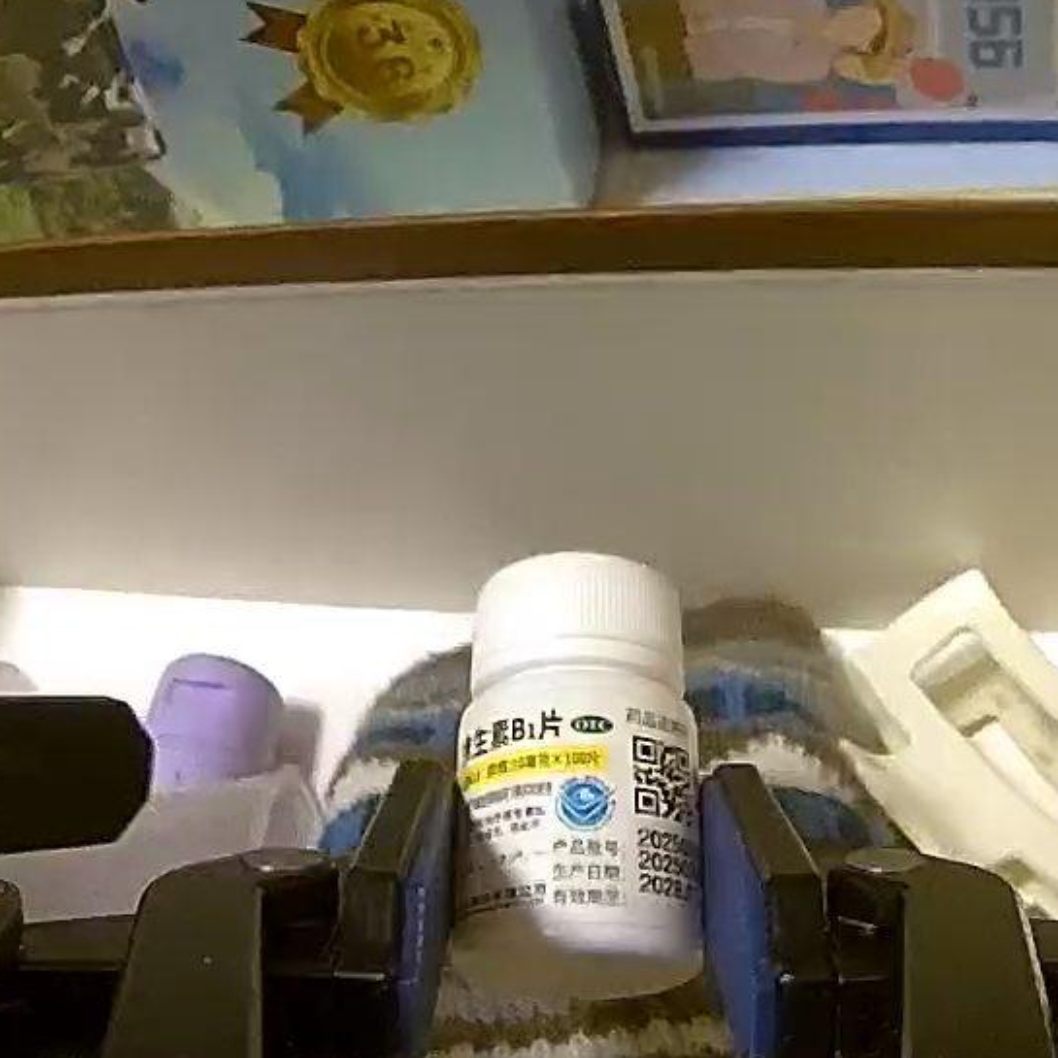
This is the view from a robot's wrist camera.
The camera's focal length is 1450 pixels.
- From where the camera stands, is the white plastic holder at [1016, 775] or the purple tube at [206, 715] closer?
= white plastic holder
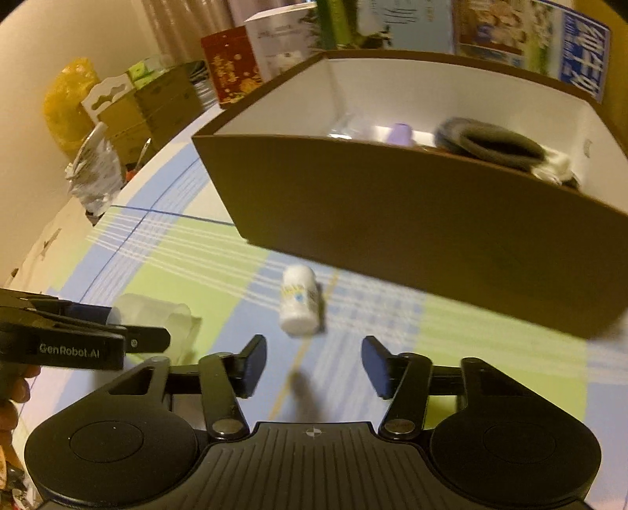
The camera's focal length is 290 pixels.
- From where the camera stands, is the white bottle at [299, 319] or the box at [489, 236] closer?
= box
